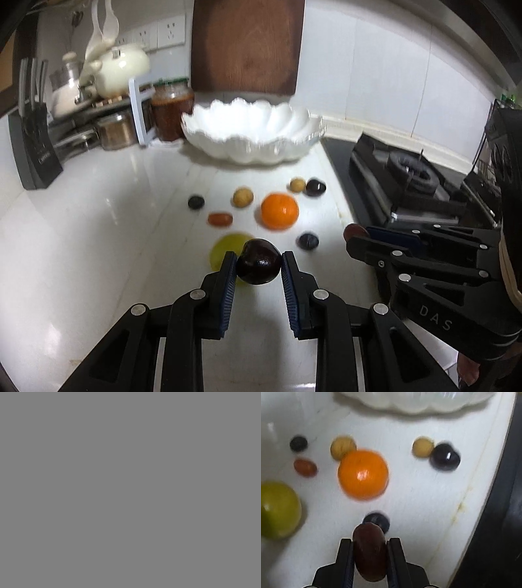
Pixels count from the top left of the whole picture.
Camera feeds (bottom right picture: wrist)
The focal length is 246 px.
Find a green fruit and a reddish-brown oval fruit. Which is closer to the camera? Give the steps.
Green fruit: pixel (277, 509), depth ≈ 17.5 cm
Reddish-brown oval fruit: pixel (371, 556), depth ≈ 11.1 cm
Compare the depths: 11.1 < 17.5
Answer: reddish-brown oval fruit
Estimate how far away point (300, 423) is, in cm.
33.1
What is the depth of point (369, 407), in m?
0.336
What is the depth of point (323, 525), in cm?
20.5
